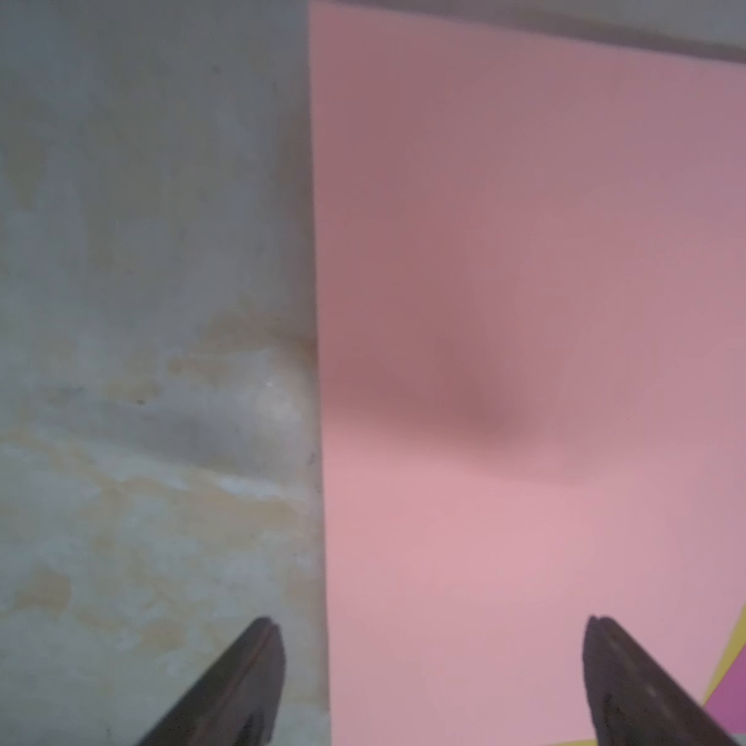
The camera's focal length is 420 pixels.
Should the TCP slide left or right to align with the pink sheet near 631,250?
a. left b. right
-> b. right
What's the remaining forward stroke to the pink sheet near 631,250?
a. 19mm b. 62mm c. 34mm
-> c. 34mm
